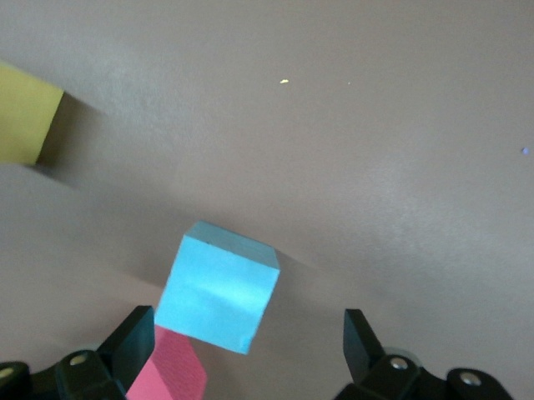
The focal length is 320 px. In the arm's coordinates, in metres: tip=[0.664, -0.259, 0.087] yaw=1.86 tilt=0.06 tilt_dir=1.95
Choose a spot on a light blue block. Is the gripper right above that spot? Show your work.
Light blue block: at (219, 287)
Going straight down, the gripper lands at: (249, 300)
Offset right in the picture ≈ -0.018 m
Offset up in the picture ≈ 0.009 m
Picture right, in the arm's axes = (cos(yaw), sin(yaw)) = (cos(1.86), sin(1.86)) = (-0.285, 0.958)
Picture up, in the arm's axes = (-sin(yaw), cos(yaw)) = (-0.958, -0.285)
Move = offset right * picture right + offset up * picture up = -0.018 * (-0.285, 0.958) + 0.009 * (-0.958, -0.285) = (-0.003, -0.020) m
Target = tip + move = (0.664, -0.259) + (-0.003, -0.020) = (0.661, -0.279) m
Distance to move = sqrt((-0.003)^2 + (-0.020)^2) = 0.02022 m
Lined up (within 0.02 m)? 0.02022 >= 0.02, so no
